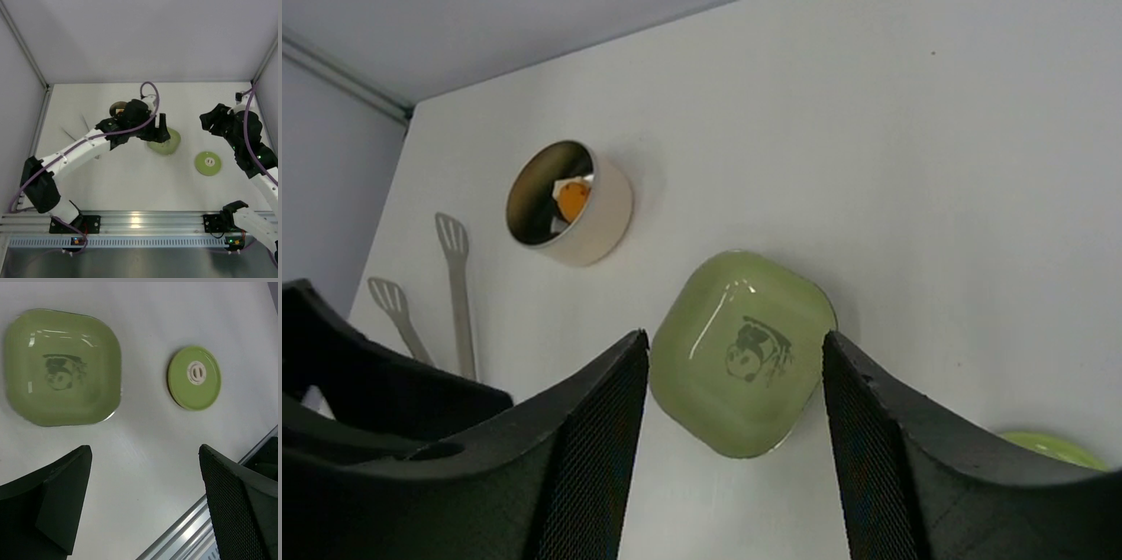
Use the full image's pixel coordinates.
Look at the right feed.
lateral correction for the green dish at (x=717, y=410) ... Left
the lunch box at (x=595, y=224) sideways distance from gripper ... Left by 13.5 centimetres
